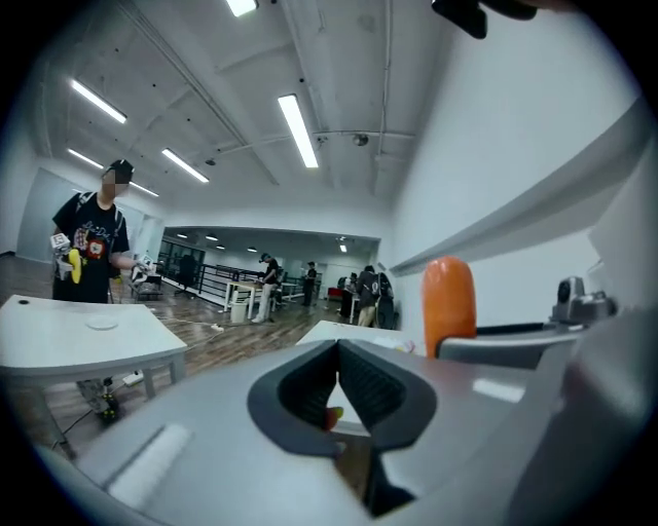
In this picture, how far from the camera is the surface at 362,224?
10.4 ft
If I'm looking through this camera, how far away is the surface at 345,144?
6.9 ft
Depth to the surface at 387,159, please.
7.0 ft
